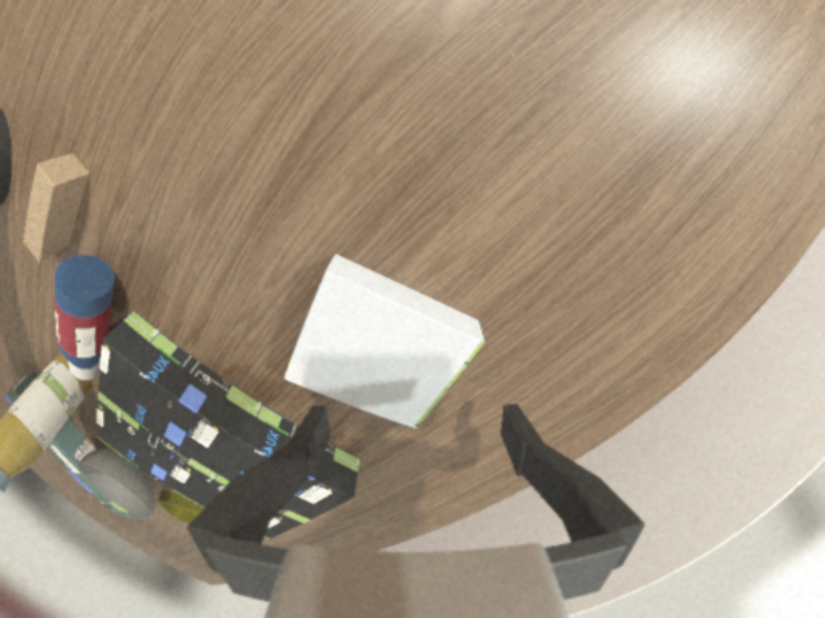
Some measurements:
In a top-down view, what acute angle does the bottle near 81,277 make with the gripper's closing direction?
53°
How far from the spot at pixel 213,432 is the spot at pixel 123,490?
29.9 centimeters
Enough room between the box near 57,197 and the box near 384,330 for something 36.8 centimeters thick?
No
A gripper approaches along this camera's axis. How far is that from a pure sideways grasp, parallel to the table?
60°
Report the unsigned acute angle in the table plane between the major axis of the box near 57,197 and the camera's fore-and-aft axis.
46°
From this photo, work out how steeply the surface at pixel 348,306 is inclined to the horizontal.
0°
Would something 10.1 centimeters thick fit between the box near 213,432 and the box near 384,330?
No
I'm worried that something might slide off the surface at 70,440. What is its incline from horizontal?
89°
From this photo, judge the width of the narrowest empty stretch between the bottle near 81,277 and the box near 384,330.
12.9 centimeters
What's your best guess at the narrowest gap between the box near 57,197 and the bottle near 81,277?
1.8 centimeters
